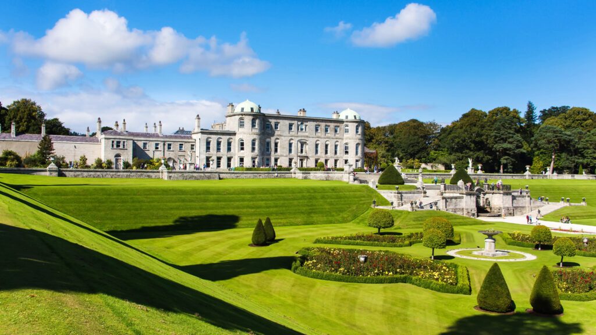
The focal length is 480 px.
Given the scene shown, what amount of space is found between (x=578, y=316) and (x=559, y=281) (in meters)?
4.16

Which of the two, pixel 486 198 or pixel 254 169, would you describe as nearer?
pixel 486 198

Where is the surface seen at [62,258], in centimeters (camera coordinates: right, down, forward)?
(-577, 223, 1180)

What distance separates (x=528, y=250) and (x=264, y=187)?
2753cm

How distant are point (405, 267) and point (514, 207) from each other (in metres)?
39.4

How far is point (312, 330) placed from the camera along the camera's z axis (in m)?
17.1

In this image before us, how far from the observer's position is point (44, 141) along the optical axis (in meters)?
69.3

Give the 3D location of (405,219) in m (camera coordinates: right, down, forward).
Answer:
(10.34, 5.01, 46.34)

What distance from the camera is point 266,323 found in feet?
48.5

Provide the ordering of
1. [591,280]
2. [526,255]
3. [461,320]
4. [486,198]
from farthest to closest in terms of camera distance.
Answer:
1. [486,198]
2. [526,255]
3. [591,280]
4. [461,320]

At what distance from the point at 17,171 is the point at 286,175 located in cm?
3485

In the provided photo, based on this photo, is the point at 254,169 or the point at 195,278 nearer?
the point at 195,278

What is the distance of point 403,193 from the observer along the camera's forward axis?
55562 mm

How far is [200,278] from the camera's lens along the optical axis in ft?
73.2

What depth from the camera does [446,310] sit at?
67.8 ft

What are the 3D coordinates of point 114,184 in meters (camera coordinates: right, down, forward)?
(-18.40, 1.72, 48.25)

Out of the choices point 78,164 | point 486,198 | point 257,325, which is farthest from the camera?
point 78,164

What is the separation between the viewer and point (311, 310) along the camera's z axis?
2022cm

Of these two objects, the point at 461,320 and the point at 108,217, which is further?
the point at 108,217

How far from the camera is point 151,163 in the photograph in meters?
78.0

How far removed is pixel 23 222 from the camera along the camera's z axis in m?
15.4

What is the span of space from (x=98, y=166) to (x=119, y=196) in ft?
92.7

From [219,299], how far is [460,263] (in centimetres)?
1755
